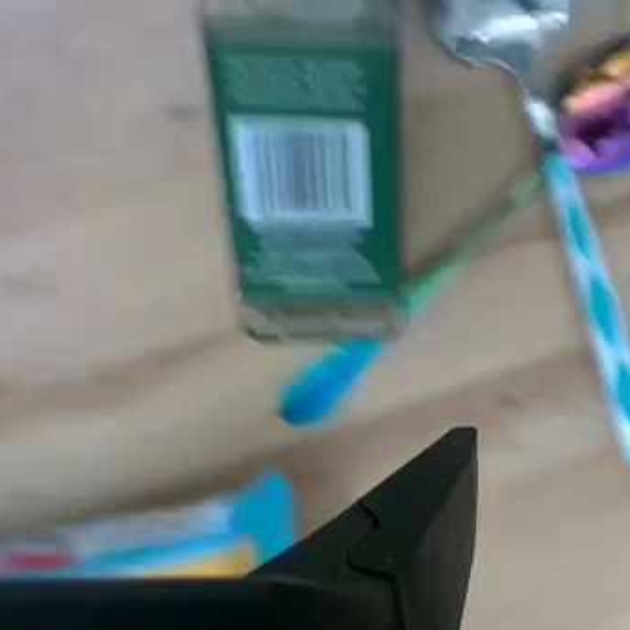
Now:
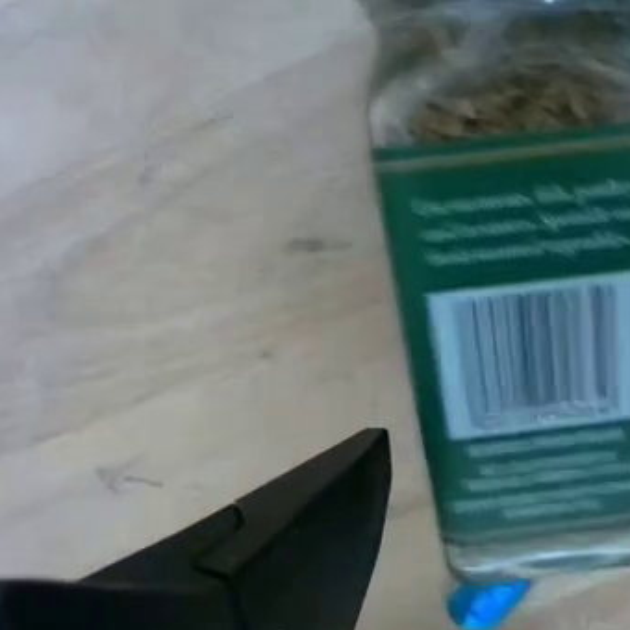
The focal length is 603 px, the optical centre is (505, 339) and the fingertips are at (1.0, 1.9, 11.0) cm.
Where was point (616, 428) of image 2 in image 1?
[355, 232]
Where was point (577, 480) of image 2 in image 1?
[331, 266]
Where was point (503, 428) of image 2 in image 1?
[281, 220]
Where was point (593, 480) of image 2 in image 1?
[342, 268]
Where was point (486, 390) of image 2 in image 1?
[271, 191]
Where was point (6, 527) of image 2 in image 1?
out of view
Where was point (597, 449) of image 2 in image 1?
[342, 245]
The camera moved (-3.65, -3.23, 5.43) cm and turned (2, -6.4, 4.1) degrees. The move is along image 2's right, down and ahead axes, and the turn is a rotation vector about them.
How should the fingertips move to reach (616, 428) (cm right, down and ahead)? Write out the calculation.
Same point in image 1: (355, 232)
Lens distortion: small
Corrected for the turn = (355, 232) rotated by (-2, 6.4, -4.1) degrees = (419, 264)
Shift in x = 419 - 616 = -197 px
Pixels from centre = 419 - 505 = -86 px
Depth = (focal length · move right - pixels from centre · move ahead) / shift = (603 · (-3.65) - (-86) · 5.43) / (-197) = (-2200.95 - (-466.98)) / (-197) = -1733.97 / (-197) = 8.8 cm
Right of the camera = (x - centre x) · depth / focal length = (616 - 505) · 8.8 / 603 = 1.6 cm
Down from the camera = (y - centre y) · depth / focal length = (428 - 339) · 8.8 / 603 = 1.3 cm
From the fingertips = (right, down, depth) - fingertips = (1.6, 1.3, 8.8) - (1.0, 1.9, 11.0) = (0.6, -0.6, -2.2) cm
Between the fingers? maybe
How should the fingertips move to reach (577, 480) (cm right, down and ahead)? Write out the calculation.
Same point in image 1: (331, 266)
Lens distortion: small
Corrected for the turn = (331, 266) rotated by (-2, 6.4, -4.1) degrees = (399, 299)
Shift in y = 299 - 480 = -181 px
Pixels from centre = 299 - 339 = -40 px
Depth = (focal length · move down - pixels from centre · move ahead) / shift = (603 · (-3.23) - (-40) · 5.43) / (-181) = (-1947.69 - (-217.2)) / (-181) = -1730.49 / (-181) = 9.6 cm
Right of the camera = (x - centre x) · depth / focal length = (577 - 505) · 9.6 / 603 = 1.1 cm
Down from the camera = (y - centre y) · depth / focal length = (480 - 339) · 9.6 / 603 = 2.2 cm
From the fingertips = (right, down, depth) - fingertips = (1.1, 2.2, 9.6) - (1.0, 1.9, 11.0) = (0.1, 0.3, -1.4) cm
Between the fingers? yes
